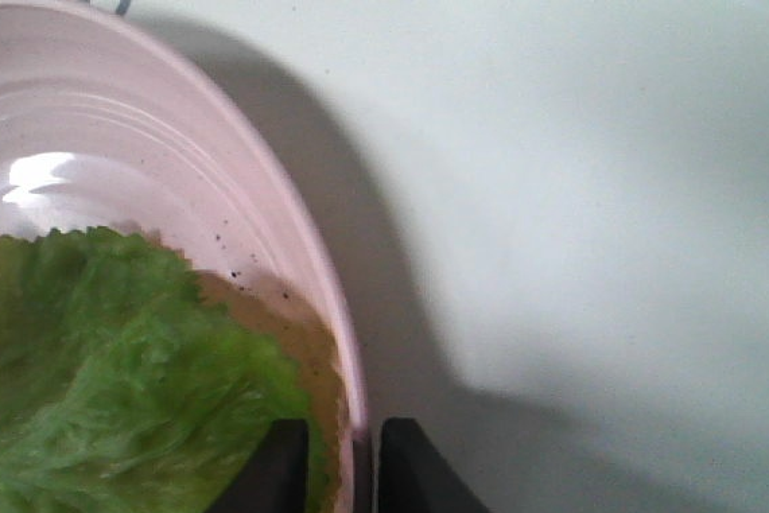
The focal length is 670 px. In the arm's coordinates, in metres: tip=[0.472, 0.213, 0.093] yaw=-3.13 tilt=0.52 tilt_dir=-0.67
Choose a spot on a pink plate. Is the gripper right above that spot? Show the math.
Pink plate: at (59, 120)
Where the gripper would land: (357, 463)
Gap right in the image ≈ -0.089 m
Gap up in the image ≈ 0.073 m
Image right, in the arm's axes = (cos(yaw), sin(yaw)) = (cos(-3.13), sin(-3.13)) = (-1.000, -0.012)
Image up, in the arm's axes = (-sin(yaw), cos(yaw)) = (0.012, -1.000)
Move = gap right × image right + gap up × image up = -0.089 × (-1.000, -0.012) + 0.073 × (0.012, -1.000) = (0.090, -0.072) m
Goal = tip + move = (0.472, 0.213) + (0.090, -0.072) = (0.562, 0.141) m
Distance to move = √(0.090² + (-0.072)²) = 0.115 m
Lined up (within 0.02 m)? 0.115 ≥ 0.02, so no
